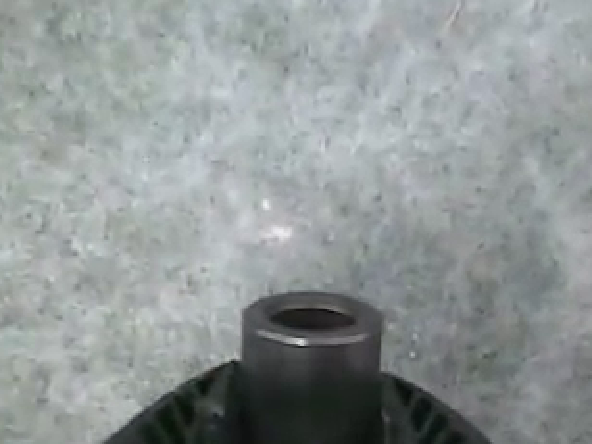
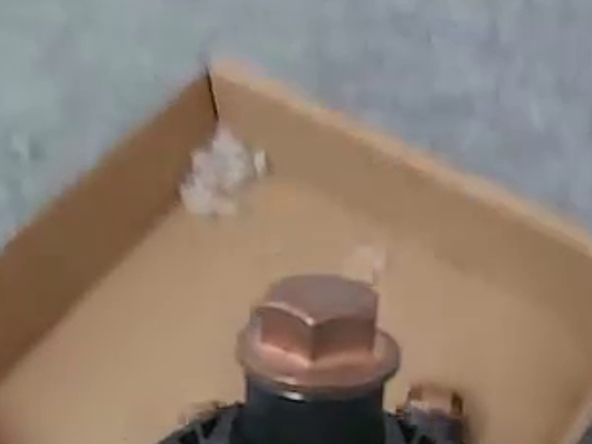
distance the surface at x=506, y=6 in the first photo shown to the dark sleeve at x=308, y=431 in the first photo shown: 3.1 in
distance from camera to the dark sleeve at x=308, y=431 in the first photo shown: 4.5 in
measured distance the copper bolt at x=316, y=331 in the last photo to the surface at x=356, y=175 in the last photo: 6.6 in
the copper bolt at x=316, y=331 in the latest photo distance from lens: 4.1 in
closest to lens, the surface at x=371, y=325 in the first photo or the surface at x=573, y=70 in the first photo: the surface at x=371, y=325 in the first photo
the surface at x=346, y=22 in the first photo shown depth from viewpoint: 5.8 in
